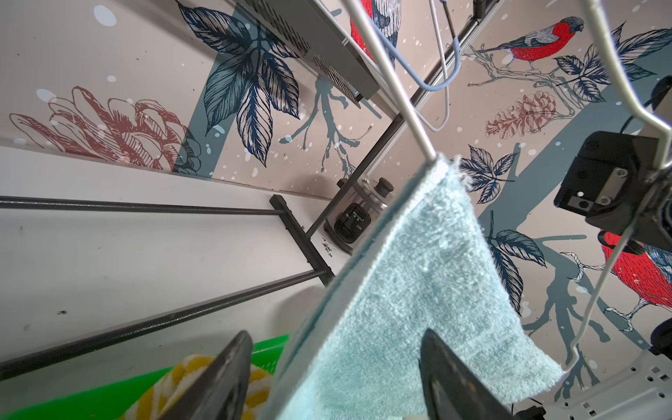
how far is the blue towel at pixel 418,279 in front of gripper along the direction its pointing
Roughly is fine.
2cm

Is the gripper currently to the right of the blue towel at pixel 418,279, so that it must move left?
no

